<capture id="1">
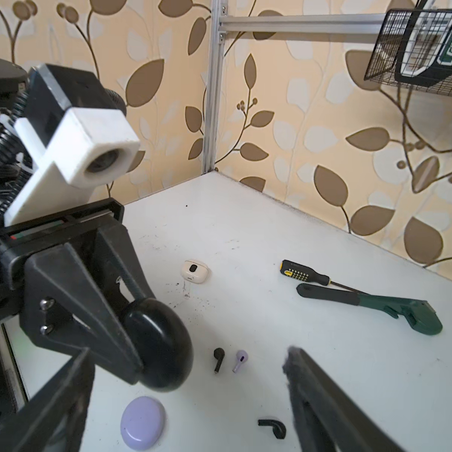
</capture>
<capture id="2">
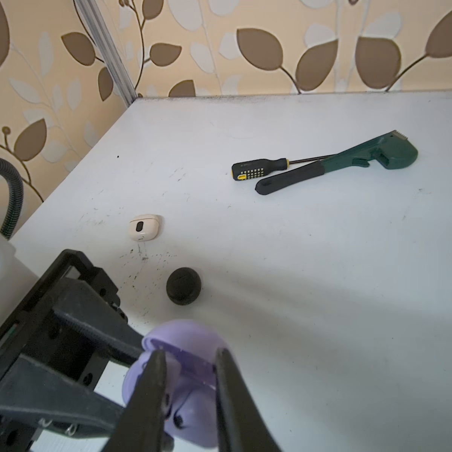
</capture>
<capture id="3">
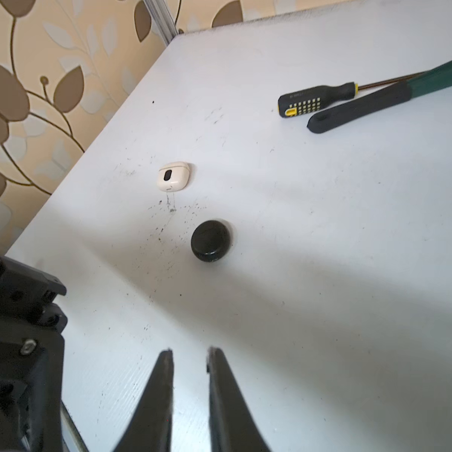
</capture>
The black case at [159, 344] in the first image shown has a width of 1.1 inches.
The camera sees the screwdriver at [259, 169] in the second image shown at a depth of 16.6 inches.
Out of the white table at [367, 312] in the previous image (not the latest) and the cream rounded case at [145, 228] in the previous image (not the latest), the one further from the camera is the cream rounded case.
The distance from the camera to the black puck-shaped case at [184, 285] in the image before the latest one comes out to 13.5 inches.
